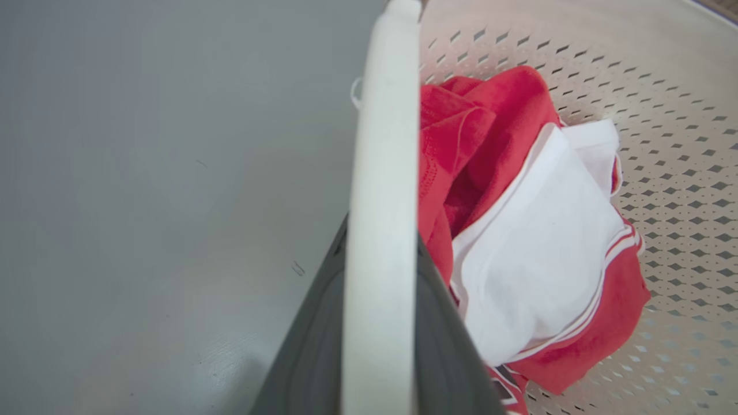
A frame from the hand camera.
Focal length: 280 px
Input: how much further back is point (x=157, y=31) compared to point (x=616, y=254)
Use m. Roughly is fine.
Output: About 0.22 m.
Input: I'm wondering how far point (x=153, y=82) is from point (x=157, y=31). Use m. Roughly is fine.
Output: About 0.08 m.
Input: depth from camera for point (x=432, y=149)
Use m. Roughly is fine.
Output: About 0.11 m.
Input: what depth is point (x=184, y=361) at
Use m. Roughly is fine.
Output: About 0.34 m.
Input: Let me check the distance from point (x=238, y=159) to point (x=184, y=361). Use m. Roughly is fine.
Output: About 0.27 m.
